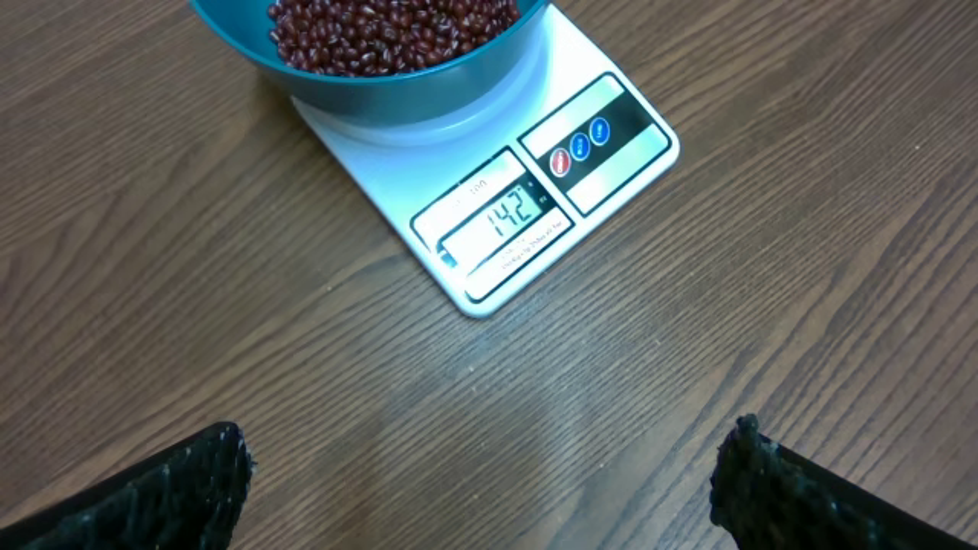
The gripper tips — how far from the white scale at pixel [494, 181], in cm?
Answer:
18.5 cm.
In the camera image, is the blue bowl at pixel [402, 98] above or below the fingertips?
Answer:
Above.
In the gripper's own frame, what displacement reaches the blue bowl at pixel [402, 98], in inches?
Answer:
Left by 1.4 in; up by 1.9 in; forward by 5.5 in.
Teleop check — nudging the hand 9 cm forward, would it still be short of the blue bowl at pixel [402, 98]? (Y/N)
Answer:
Y.
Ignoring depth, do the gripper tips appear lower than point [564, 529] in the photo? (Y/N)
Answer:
N.
